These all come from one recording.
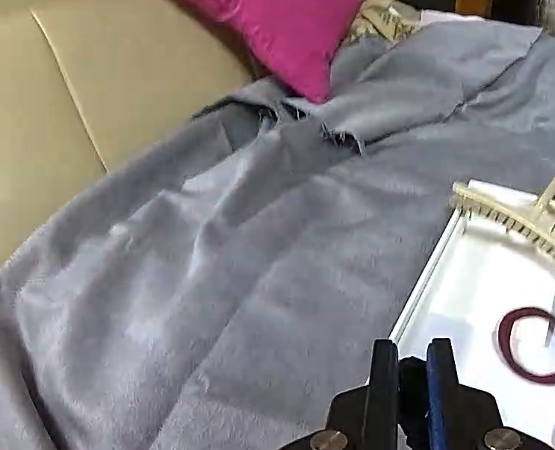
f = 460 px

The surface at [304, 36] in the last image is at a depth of twenty inches.
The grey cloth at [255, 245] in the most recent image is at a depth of fourteen inches.
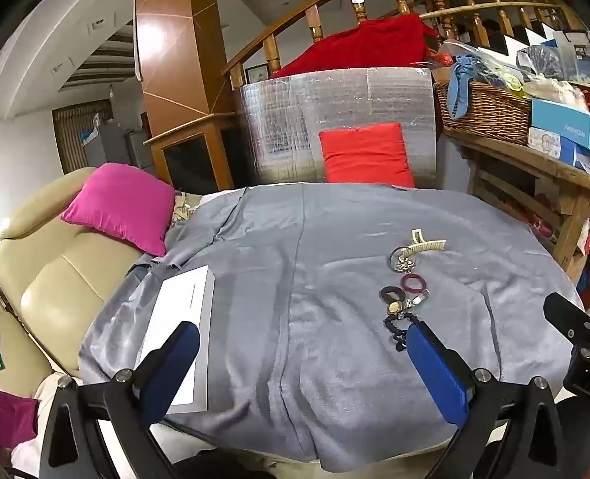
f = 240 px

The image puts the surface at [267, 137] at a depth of forty-eight inches.
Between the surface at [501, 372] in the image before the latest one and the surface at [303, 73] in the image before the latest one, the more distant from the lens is the surface at [303, 73] in the image before the latest one.
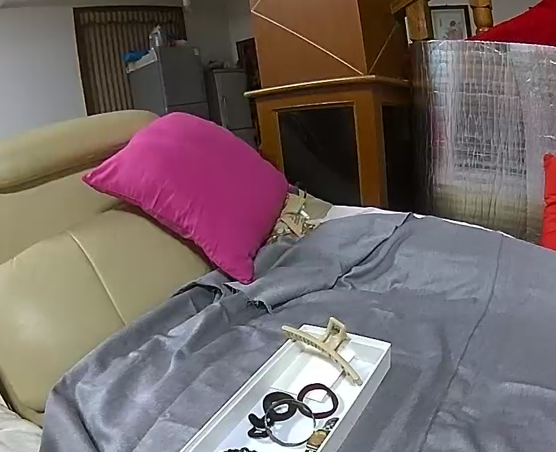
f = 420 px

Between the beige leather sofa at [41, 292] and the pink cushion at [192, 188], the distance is fourteen inches.
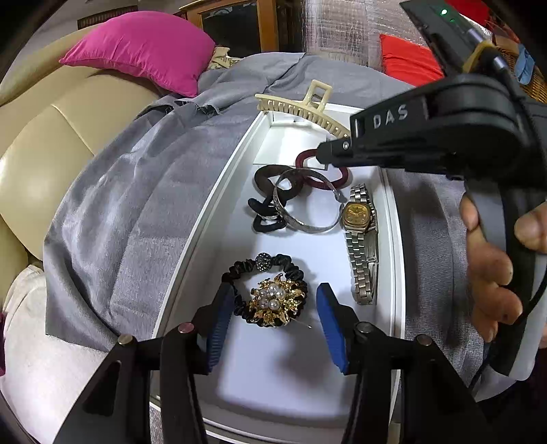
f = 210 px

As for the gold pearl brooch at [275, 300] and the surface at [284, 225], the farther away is the surface at [284, 225].
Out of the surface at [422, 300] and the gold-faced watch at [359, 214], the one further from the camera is the gold-faced watch at [359, 214].
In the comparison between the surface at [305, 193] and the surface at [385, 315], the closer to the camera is the surface at [385, 315].
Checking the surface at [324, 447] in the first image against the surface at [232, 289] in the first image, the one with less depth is the surface at [324, 447] in the first image.
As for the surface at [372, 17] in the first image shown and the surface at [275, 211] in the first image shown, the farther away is the surface at [372, 17] in the first image shown.
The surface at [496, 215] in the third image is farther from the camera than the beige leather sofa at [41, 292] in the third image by twenty inches.
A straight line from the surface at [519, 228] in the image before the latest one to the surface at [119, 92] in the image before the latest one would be one hundred seventy-eight inches long.
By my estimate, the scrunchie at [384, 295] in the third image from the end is seventeen inches from the camera.
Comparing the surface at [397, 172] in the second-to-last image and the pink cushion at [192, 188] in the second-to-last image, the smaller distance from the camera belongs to the pink cushion at [192, 188] in the second-to-last image.
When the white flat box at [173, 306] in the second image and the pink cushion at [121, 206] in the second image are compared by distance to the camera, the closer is the white flat box.
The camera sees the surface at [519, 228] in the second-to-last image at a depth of forty-five inches.
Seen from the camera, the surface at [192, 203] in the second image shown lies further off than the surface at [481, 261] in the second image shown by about twenty inches.
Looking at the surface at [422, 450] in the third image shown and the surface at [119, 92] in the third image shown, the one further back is the surface at [119, 92] in the third image shown.
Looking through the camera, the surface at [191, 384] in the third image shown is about twenty-three inches away.
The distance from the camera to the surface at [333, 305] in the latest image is four inches.
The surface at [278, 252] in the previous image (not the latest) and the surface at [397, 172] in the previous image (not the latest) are twenty-three inches apart.
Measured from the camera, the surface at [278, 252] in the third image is thirty-five inches away.
